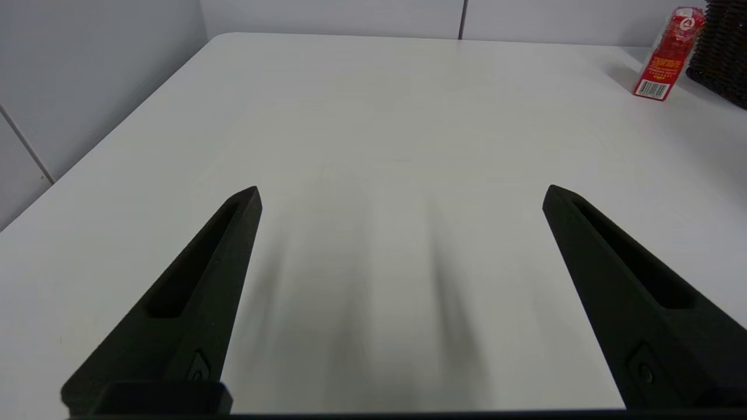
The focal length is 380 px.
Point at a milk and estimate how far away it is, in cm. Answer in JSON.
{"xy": [666, 55], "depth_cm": 41.0}
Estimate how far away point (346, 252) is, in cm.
24.6
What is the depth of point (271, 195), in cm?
28.8
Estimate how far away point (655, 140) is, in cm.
37.0
